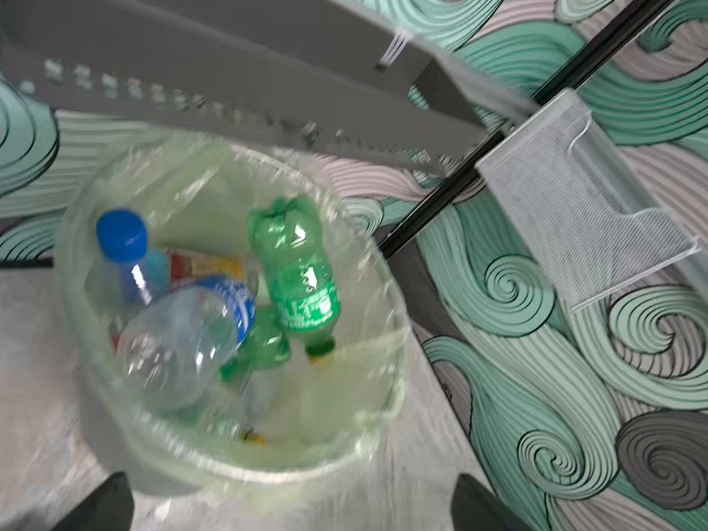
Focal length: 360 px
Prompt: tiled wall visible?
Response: no

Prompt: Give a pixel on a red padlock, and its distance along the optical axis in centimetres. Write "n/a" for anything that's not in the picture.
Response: n/a

Prompt: From where this photo was taken, how far away is the green bottle at pixel (300, 271)? Tell me briefly. Write "n/a" for anything that's not in the picture.
Response: It's 30.6cm away.

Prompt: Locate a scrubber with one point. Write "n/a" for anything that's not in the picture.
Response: n/a

